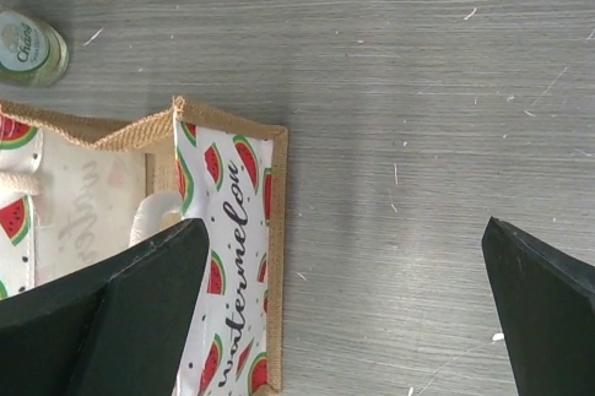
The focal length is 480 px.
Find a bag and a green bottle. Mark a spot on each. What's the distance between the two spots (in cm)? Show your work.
Bag: pixel (80, 186), depth ~ 34.1 cm
Green bottle: pixel (15, 48), depth ~ 39.4 cm
Gap across the image ~ 14.1 cm
Depth gap = 39.4 - 34.1 = 5.3 cm
Distance = sqrt(gap across the image**2 + depth gap**2) = sqrt(14.1**2 + 5.3**2) = 15.1 cm
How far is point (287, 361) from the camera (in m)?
0.397
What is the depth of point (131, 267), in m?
0.102
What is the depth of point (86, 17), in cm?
44.9
